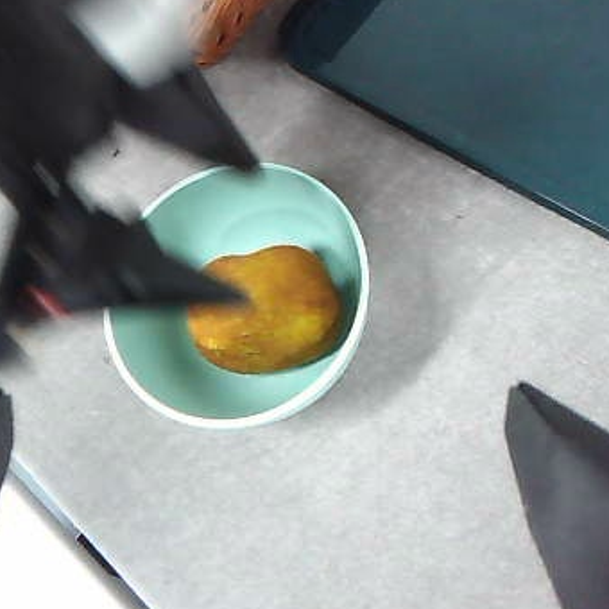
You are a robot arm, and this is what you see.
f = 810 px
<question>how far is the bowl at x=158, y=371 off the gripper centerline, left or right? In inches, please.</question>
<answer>Close to 1.8 inches left.</answer>
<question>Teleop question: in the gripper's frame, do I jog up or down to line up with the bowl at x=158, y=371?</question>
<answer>It's down in the gripper's frame.</answer>
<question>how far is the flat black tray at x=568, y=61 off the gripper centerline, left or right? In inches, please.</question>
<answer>Close to 6.0 inches right.</answer>
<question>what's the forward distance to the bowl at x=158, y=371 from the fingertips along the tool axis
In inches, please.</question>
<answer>About 8.1 inches along the axis.</answer>
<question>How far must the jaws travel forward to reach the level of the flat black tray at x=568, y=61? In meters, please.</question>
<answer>The flat black tray at x=568, y=61: 0.296 meters.</answer>
